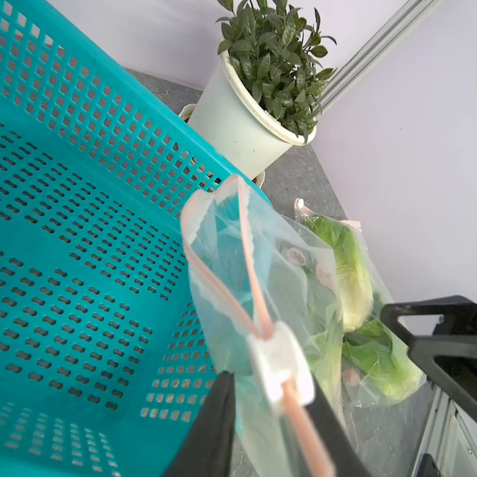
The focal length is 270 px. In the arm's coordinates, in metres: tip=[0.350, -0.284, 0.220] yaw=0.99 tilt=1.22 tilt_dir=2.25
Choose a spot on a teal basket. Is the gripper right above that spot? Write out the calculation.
Teal basket: pixel (45, 370)
Spot straight below the gripper: (104, 422)
Error right in the image ≈ -0.052 m
Error up in the image ≈ 0.029 m
Image right, in the arm's axes = (cos(yaw), sin(yaw)) = (cos(0.99), sin(0.99)) = (0.549, 0.836)
Image up, in the arm's axes = (-sin(yaw), cos(yaw)) = (-0.836, 0.549)
Move = error right * image right + error up * image up = -0.052 * (0.549, 0.836) + 0.029 * (-0.836, 0.549) = (-0.053, -0.028) m
New position = tip + move = (0.350, -0.284) + (-0.053, -0.028) = (0.297, -0.312) m
Length of the move = sqrt((-0.053)^2 + (-0.028)^2) = 0.060 m
Lined up (within 0.02 m)? 0.060 >= 0.02, so no
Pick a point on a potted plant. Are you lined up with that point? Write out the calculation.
Potted plant: pixel (256, 110)
Spot straight below the gripper: (104, 422)
Error right in the image ≈ 0.037 m
Error up in the image ≈ 0.273 m
Image right, in the arm's axes = (cos(yaw), sin(yaw)) = (cos(0.99), sin(0.99)) = (0.549, 0.836)
Image up, in the arm's axes = (-sin(yaw), cos(yaw)) = (-0.836, 0.549)
Move = error right * image right + error up * image up = 0.037 * (0.549, 0.836) + 0.273 * (-0.836, 0.549) = (-0.208, 0.181) m
New position = tip + move = (0.350, -0.284) + (-0.208, 0.181) = (0.142, -0.103) m
Length of the move = sqrt((-0.208)^2 + 0.181^2) = 0.276 m
Lined up (within 0.02 m)? 0.276 >= 0.02, so no
